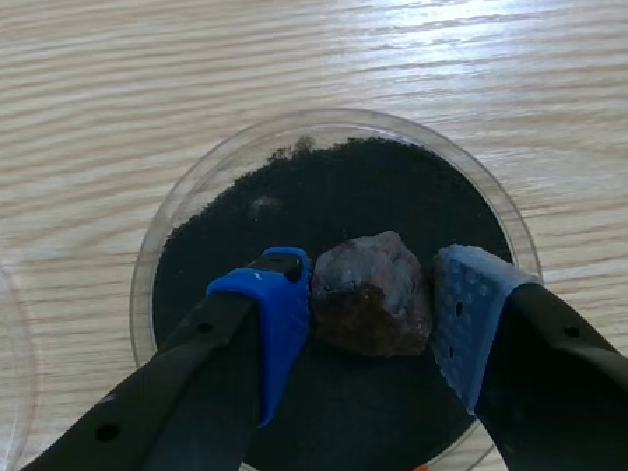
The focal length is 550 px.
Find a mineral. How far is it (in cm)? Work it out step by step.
Position in the image: (364, 292)
Edges: (372, 236), (372, 355)
Size in the image = 355 − 236 = 119 px
Physical size ≈ 3.0 cm
Depth = focal length × physical size ÷ size in the image = 550 × 3.0 ÷ 119 = 13.9 cm
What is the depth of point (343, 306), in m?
0.133
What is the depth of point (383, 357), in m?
0.132
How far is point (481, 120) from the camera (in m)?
0.132
